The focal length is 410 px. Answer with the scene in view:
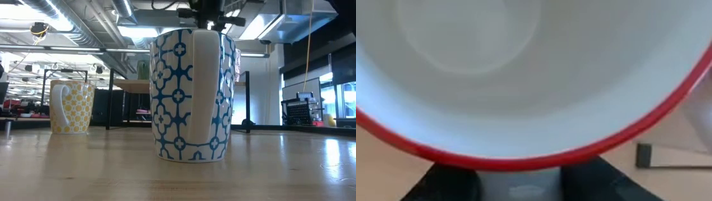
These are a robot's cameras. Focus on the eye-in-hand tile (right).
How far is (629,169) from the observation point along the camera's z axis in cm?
35.0

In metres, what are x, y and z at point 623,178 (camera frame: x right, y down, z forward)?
(0.015, 0.014, 0.078)

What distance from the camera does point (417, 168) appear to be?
327 mm

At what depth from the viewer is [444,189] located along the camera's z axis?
0.068 metres

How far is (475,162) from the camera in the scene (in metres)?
0.068

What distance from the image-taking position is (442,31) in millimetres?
129

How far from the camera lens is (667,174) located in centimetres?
35.4

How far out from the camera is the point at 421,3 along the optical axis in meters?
0.126

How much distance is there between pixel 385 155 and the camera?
0.325 m

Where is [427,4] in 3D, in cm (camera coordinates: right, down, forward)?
(-3.4, -3.0, 12.7)

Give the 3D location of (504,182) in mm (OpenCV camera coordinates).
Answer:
(-6, 15, 80)

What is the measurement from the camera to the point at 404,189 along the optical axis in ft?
1.058

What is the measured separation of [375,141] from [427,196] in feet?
0.931
